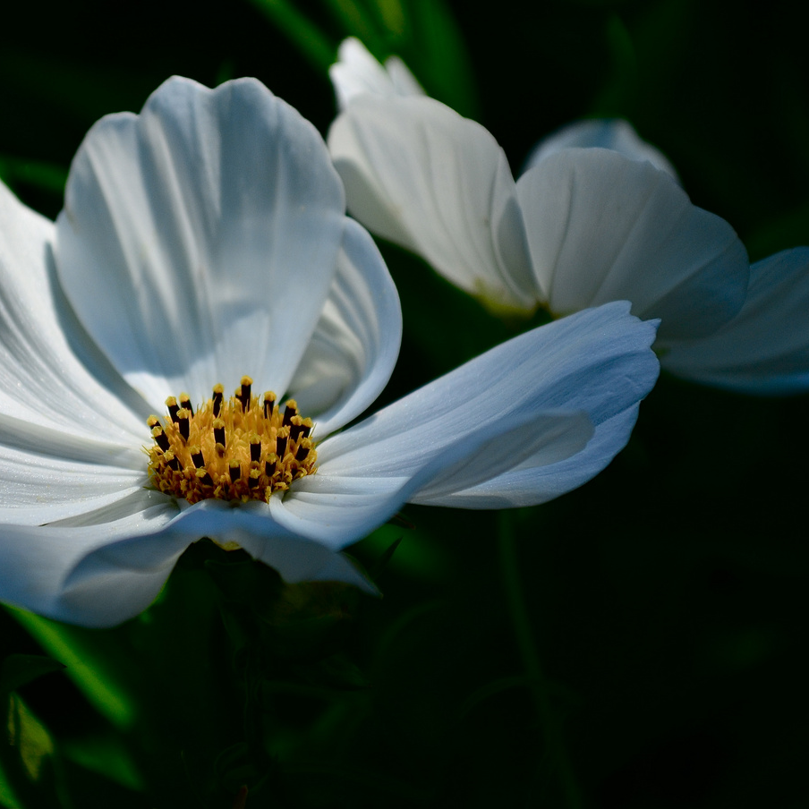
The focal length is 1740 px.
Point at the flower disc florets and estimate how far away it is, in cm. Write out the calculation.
Position in the image: (230, 447)
Opposite edges: (149, 453), (311, 439)
Size in the image = √((311 - 149)² + (453 - 439)²) = 163 px
Actual size ≈ 1.4 cm
Distance from the camera = focal length × actual size / size in the image = 1740 × 1.4 / 163 = 14.9 cm
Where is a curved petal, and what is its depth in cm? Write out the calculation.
Position in the image: (482, 418)
Opposite edges: (276, 519), (653, 354)
Size in the image = √((653 - 276)² + (519 - 354)²) = 412 px
Actual size ≈ 3.1 cm
Distance from the camera = focal length × actual size / size in the image = 1740 × 3.1 / 412 = 13.1 cm
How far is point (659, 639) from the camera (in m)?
0.170
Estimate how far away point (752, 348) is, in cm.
15.2
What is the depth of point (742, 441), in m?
0.187
